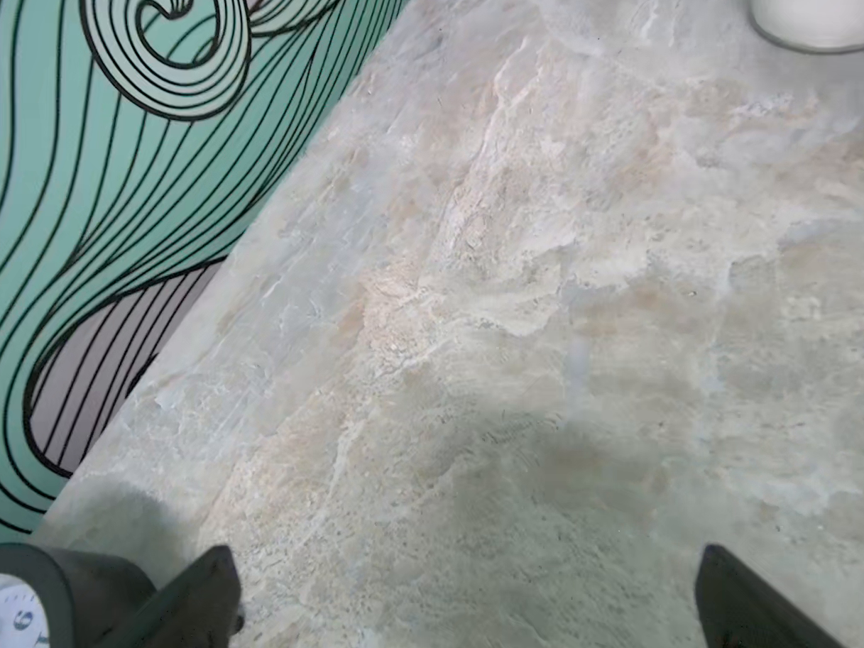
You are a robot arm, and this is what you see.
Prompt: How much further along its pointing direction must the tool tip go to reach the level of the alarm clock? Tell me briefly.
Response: Looks like 41 mm.

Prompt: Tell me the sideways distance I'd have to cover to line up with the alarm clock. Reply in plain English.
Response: 151 mm to the left to line up with the alarm clock.

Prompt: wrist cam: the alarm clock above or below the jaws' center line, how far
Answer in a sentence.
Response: Go 84 mm down.

